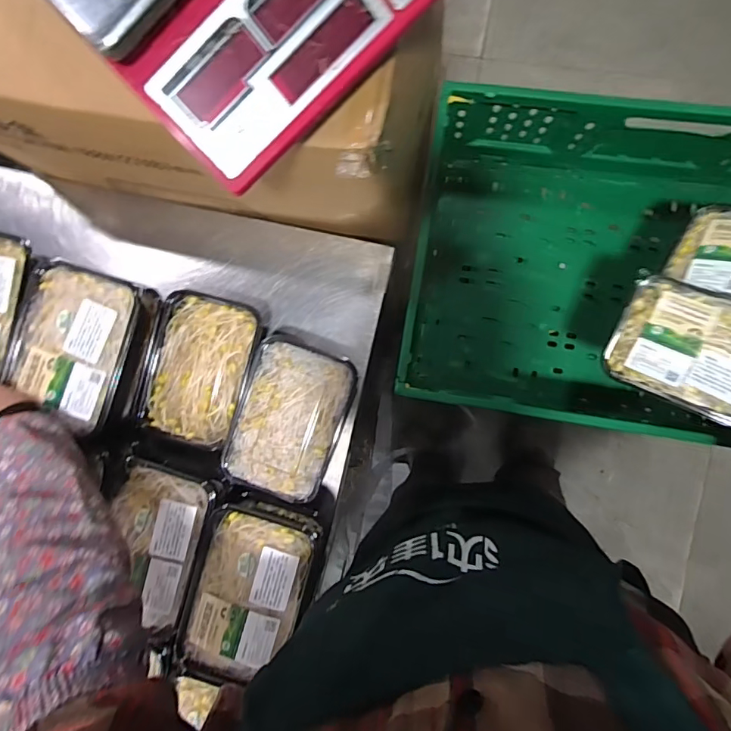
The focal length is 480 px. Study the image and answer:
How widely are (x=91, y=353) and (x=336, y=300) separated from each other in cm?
28.8

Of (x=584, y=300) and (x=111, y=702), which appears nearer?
(x=111, y=702)

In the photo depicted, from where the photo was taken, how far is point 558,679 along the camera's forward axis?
26.8cm

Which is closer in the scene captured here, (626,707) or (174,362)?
(626,707)

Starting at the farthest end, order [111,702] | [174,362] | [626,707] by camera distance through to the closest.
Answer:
[174,362]
[111,702]
[626,707]

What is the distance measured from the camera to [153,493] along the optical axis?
52.4cm

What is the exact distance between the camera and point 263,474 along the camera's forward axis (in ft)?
1.859

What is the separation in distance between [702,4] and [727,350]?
139.4 cm

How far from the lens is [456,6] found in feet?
4.452

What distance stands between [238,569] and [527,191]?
696 mm

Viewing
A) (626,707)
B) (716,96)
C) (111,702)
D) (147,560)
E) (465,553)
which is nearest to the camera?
(626,707)

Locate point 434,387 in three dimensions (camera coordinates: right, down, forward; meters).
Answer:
(0.117, 0.036, 0.815)

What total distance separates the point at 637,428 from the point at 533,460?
0.655 meters

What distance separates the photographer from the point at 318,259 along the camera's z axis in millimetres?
637

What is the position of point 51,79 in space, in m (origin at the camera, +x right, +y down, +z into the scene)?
(-0.282, -0.256, 0.433)

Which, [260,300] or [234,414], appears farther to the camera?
[260,300]

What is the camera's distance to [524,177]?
788 millimetres

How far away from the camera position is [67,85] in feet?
1.423

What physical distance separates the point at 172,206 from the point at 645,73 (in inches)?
57.40

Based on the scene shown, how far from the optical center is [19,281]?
1.739 feet

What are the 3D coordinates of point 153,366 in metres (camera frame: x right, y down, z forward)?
(-0.255, 0.001, 0.583)

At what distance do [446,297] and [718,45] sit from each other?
1.250 metres

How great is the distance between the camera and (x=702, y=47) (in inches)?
52.83
